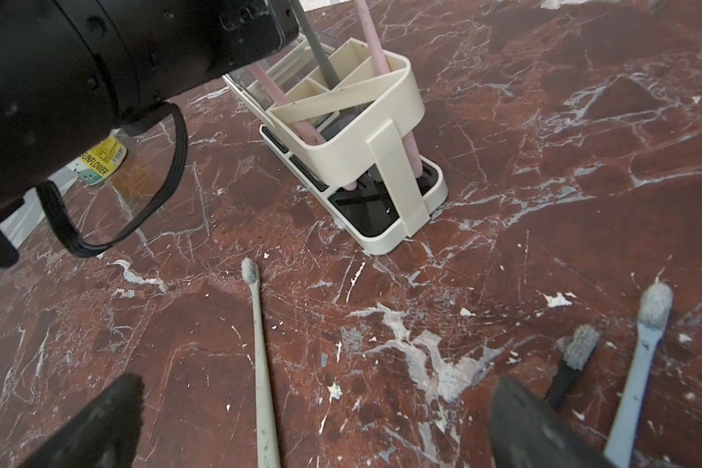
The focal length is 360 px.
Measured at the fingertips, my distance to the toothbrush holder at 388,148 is 15.1 cm.
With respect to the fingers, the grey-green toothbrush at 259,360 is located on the left.
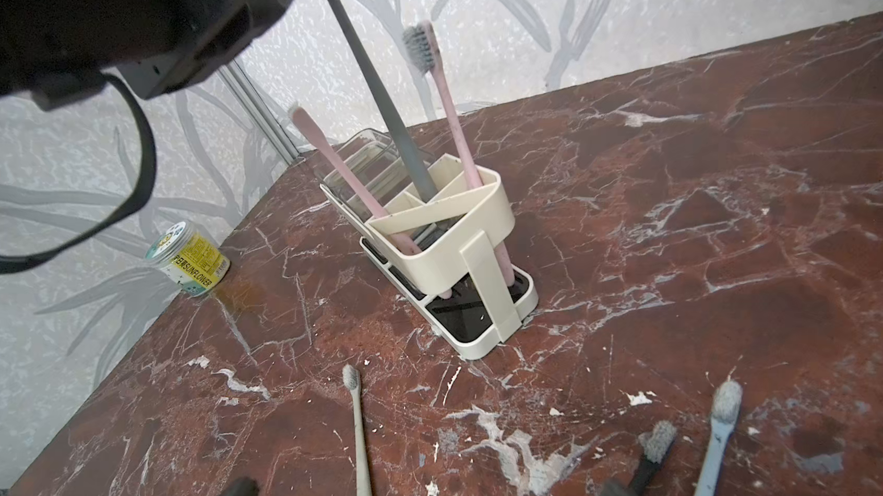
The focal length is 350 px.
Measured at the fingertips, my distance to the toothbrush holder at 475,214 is 15.3 cm.
